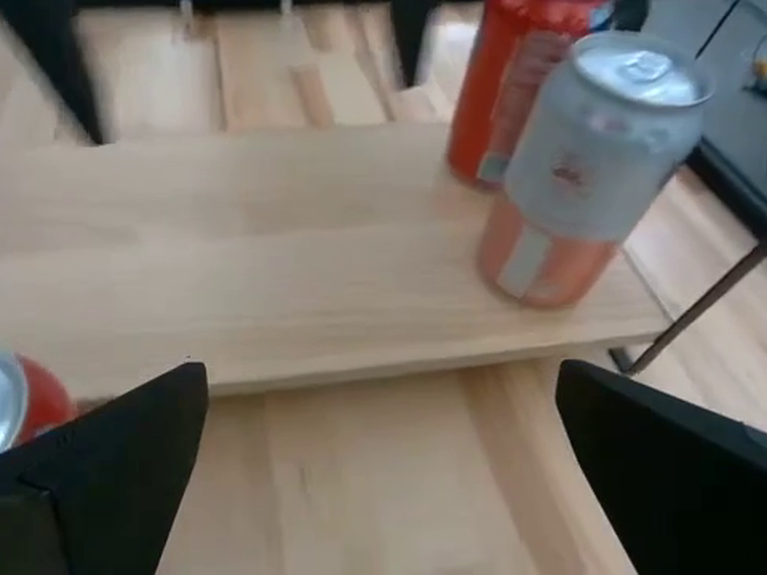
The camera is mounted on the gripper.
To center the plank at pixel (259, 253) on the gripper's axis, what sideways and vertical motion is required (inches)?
The alignment correction needed for the plank at pixel (259, 253) in the gripper's own frame is 2.3 in to the left and 1.1 in down.
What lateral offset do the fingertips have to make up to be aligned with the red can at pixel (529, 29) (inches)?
With respect to the gripper tips, the lateral displacement of the red can at pixel (529, 29) is 3.3 in to the right.
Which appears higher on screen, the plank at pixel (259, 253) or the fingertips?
The plank at pixel (259, 253) is higher in the photo.
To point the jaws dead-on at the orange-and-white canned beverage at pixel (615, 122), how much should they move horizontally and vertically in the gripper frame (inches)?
In gripper coordinates, pointing the fingers straight at the orange-and-white canned beverage at pixel (615, 122) calls for a shift of 3.8 in to the right and 1.9 in up.
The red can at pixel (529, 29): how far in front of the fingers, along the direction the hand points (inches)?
The fingertips would come level with the red can at pixel (529, 29) after a forward move of 7.6 in.
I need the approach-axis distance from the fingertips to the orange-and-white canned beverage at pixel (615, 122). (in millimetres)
Along the tool axis, the orange-and-white canned beverage at pixel (615, 122) sits beyond the tool tip by 113 mm.
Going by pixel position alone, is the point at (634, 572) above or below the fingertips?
In the photo, the point at (634, 572) is below the fingertips.
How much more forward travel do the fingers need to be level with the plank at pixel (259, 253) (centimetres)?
The axial distance from the jaws to the plank at pixel (259, 253) is 19.1 cm.
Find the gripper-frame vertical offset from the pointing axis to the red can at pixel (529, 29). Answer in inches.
For the arm to point straight at the red can at pixel (529, 29), its up/down shift in gripper coordinates is 3.5 in up.
